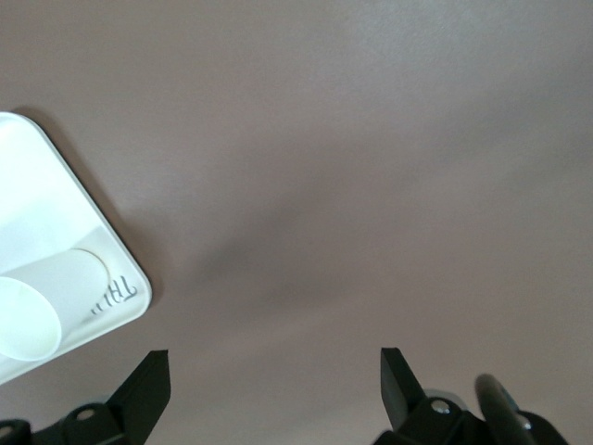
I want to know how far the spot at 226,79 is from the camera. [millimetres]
290 millimetres

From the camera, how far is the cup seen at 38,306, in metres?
0.304 metres

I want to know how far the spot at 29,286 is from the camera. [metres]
0.277 metres

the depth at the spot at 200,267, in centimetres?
34.5 centimetres

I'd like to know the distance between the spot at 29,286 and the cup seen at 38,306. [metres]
0.037 metres

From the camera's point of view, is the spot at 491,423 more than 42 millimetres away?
yes

